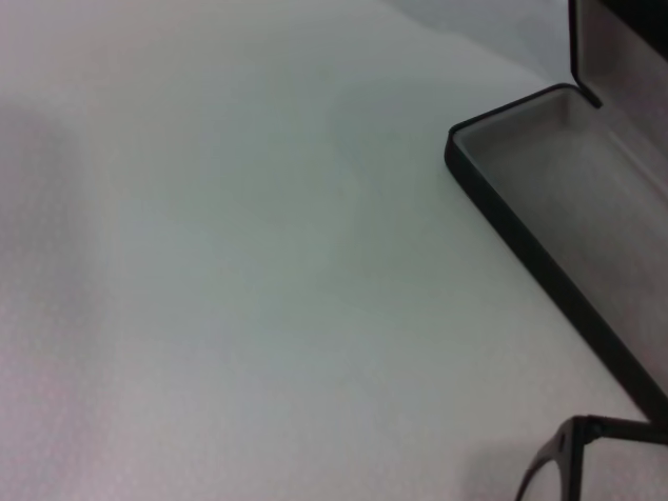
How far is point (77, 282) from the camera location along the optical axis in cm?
22.7

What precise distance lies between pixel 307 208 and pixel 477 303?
0.242 feet

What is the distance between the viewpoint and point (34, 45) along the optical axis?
0.282 meters

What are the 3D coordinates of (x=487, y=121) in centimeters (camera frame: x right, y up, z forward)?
(6.3, 5.3, 26.2)

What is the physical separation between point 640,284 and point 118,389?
184 mm

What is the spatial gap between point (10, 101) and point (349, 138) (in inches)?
5.50

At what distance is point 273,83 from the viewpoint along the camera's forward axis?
0.915ft

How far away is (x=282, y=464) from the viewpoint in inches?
7.82

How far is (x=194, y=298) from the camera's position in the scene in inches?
8.89

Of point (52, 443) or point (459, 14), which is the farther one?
point (459, 14)

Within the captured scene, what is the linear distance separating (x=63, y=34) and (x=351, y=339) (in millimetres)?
190

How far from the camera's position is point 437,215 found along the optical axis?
0.250 m

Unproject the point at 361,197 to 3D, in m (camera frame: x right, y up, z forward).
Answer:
(0.011, 0.021, 0.252)

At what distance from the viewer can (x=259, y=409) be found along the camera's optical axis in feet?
0.679

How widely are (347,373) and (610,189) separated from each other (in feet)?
0.420

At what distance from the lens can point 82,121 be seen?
26.3 centimetres

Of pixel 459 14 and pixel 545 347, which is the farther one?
pixel 459 14

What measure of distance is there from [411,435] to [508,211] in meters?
0.090

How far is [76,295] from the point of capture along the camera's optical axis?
8.82 inches

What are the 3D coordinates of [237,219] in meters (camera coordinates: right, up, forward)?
(-0.037, 0.012, 0.243)
